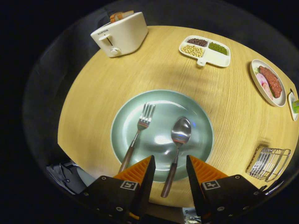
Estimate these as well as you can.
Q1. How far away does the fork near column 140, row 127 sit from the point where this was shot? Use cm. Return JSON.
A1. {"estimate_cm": 21}

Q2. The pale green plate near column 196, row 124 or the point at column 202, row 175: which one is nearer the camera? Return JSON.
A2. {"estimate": "point at column 202, row 175"}

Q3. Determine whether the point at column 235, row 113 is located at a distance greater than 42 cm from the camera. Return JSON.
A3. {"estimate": false}

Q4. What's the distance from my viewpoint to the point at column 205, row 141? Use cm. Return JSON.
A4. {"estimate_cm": 17}

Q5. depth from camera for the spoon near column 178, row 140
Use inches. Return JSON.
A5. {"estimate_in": 7}

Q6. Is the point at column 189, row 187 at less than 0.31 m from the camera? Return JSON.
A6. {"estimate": true}

